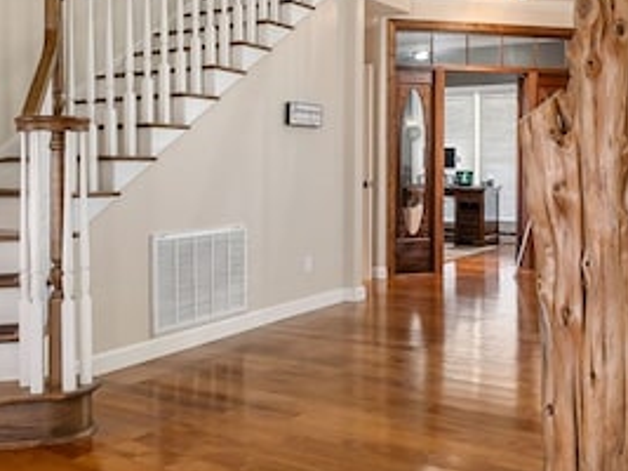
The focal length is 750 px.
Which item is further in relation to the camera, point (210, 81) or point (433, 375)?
point (210, 81)

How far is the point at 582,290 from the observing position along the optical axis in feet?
5.89

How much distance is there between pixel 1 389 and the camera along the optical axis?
3.21 metres

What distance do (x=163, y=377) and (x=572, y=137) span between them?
280 cm

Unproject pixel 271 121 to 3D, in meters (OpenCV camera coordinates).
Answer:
(-0.28, -0.81, 5.19)

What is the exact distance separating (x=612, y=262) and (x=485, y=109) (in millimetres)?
9248

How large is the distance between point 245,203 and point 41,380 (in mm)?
2169

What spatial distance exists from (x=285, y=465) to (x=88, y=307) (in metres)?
1.11

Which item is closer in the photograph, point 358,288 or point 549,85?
point 358,288

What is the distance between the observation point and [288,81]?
5292mm

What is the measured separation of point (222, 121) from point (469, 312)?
2.28 meters

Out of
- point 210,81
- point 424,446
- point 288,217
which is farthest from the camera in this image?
point 288,217

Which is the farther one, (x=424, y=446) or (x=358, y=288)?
(x=358, y=288)

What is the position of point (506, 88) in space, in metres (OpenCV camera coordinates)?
(2.78, -2.12, 10.37)

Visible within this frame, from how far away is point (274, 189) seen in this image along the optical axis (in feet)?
17.4

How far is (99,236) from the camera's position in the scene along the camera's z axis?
4.04 meters

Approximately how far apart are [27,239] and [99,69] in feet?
7.64

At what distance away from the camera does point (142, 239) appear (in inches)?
169

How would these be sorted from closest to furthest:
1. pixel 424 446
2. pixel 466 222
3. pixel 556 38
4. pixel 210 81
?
pixel 424 446, pixel 210 81, pixel 556 38, pixel 466 222

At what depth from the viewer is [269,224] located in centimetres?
528

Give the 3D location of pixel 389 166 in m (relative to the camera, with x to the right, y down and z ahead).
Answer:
(0.74, -0.68, 7.10)

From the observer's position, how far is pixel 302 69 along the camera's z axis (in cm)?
542

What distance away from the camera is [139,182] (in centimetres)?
423
